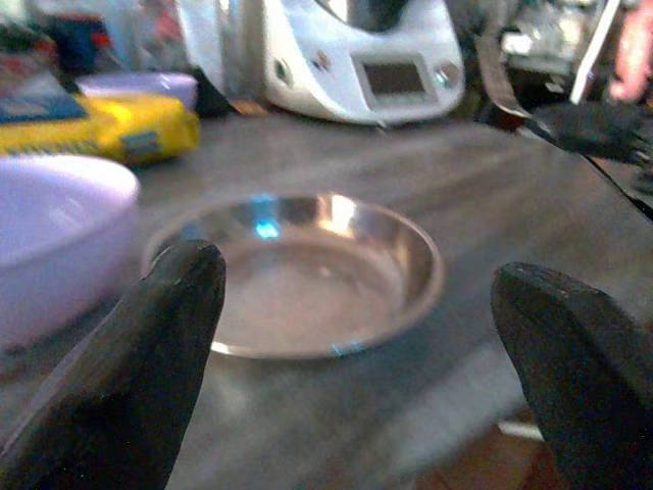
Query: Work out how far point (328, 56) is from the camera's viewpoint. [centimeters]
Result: 54 centimeters.
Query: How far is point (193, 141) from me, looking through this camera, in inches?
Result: About 17 inches.
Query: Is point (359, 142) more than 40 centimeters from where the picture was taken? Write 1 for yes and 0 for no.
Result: 1
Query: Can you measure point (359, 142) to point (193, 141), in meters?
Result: They're about 0.21 meters apart.
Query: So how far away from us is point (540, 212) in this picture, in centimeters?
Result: Estimated at 35 centimeters.
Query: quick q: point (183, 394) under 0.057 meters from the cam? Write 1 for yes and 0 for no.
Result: 0
